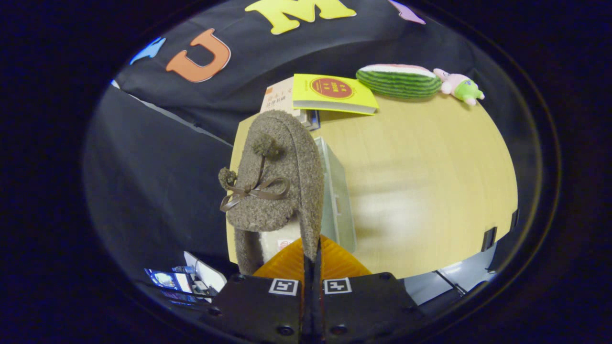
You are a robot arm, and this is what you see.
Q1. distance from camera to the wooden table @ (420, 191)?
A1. 32.4 centimeters

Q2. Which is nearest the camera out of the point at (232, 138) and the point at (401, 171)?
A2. the point at (401, 171)

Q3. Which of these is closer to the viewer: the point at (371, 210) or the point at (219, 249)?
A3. the point at (371, 210)

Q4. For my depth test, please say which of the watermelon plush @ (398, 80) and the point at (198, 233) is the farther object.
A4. the point at (198, 233)

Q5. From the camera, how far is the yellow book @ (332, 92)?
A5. 40.7 centimeters

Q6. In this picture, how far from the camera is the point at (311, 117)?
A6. 48.5 centimeters

